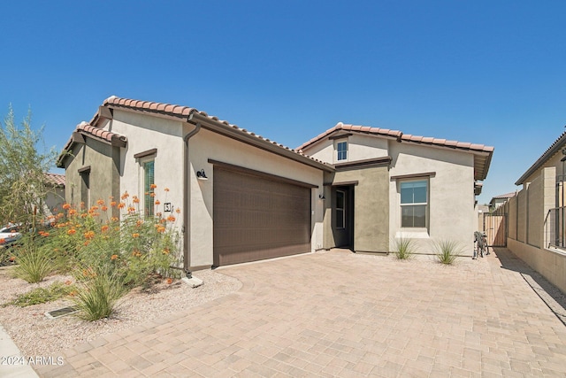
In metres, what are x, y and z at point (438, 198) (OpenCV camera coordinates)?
(6.09, 0.38, 10.45)

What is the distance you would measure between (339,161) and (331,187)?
1.31 metres

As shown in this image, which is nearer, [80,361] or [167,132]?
[80,361]

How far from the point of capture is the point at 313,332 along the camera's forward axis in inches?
155

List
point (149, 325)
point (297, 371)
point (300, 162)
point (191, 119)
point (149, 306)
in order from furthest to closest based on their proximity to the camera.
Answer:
point (300, 162) → point (191, 119) → point (149, 306) → point (149, 325) → point (297, 371)

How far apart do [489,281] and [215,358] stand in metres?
7.52

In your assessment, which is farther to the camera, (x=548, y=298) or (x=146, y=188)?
(x=146, y=188)

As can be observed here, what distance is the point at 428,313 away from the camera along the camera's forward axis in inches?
187

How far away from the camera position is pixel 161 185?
7434 mm

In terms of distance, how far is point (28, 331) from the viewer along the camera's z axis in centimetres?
382

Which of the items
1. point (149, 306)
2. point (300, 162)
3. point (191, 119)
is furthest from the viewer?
point (300, 162)

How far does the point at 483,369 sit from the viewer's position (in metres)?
3.03

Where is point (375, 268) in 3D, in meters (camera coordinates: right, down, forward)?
(3.03, 2.61, 8.74)

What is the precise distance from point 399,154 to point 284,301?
8535mm

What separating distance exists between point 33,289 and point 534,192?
14.2 metres

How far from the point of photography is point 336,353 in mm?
3342

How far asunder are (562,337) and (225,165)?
25.0ft

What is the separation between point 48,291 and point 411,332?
6.94 meters

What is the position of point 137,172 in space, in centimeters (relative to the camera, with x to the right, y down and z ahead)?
(-453, -52, 830)

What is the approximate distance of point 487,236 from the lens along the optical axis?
55.7 ft

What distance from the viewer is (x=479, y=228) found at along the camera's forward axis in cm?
1805

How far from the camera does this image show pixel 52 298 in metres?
5.22

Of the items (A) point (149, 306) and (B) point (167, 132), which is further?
(B) point (167, 132)
